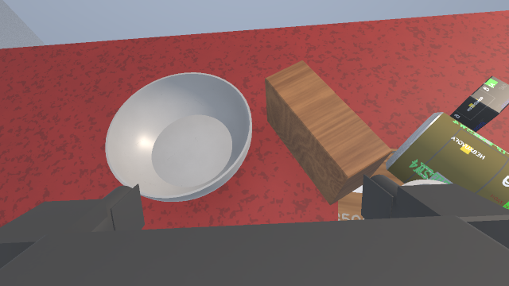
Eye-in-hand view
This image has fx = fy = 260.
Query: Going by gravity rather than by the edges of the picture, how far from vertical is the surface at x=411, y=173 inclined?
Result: 12°
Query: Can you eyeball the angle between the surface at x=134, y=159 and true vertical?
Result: 39°
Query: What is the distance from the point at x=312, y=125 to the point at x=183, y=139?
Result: 0.15 m
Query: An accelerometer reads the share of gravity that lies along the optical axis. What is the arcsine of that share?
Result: 60°
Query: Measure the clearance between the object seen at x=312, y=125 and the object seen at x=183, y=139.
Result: 0.02 m
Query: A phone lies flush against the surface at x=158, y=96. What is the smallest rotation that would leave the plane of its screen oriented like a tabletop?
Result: 72°
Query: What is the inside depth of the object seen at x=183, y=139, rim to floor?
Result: 0.04 m
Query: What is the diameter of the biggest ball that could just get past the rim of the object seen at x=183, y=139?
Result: 0.13 m
